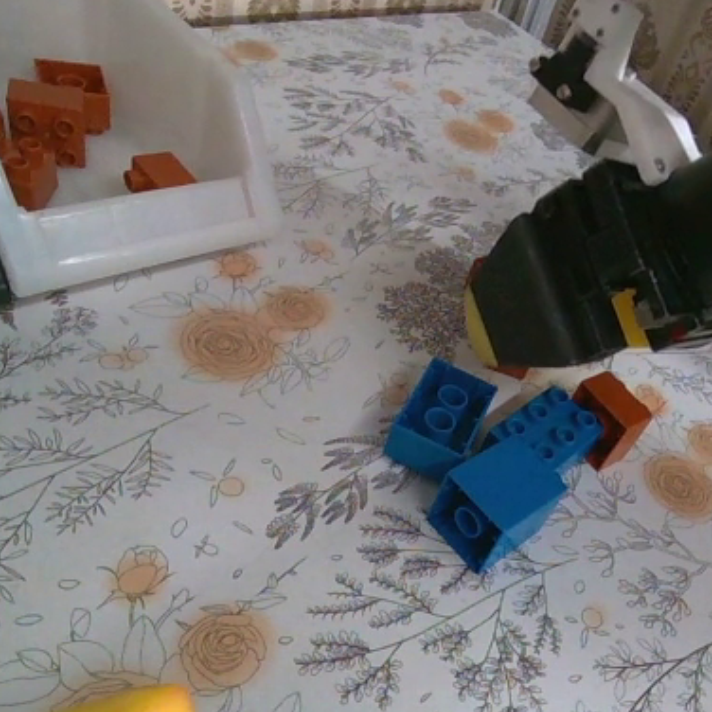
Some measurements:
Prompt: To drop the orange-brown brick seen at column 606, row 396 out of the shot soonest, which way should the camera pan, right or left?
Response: left

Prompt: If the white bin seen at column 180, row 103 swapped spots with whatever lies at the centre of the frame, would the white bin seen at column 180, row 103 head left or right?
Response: right

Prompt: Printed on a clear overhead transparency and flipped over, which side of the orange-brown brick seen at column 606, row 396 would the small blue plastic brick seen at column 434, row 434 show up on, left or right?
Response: right

